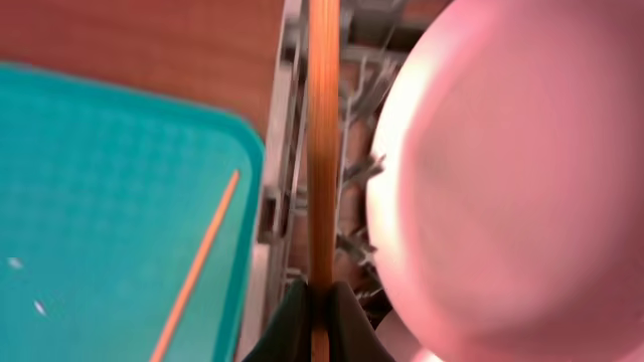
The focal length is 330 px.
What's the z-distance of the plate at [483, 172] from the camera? About 0.167 metres from the camera.
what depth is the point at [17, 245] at Around 0.254 metres.
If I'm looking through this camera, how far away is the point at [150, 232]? 0.258 metres from the camera.
